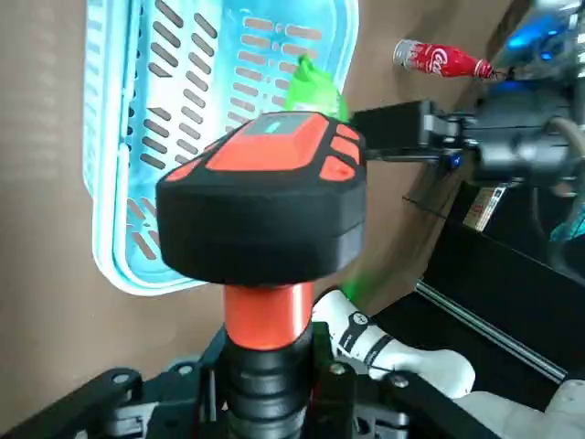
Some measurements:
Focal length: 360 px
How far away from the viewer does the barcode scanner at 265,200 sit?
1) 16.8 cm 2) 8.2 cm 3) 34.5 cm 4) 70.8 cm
2)
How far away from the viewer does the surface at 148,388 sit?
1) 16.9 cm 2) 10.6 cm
2)
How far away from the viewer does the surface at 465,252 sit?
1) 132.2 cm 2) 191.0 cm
1)
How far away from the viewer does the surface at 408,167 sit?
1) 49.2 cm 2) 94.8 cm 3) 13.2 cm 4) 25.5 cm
2)
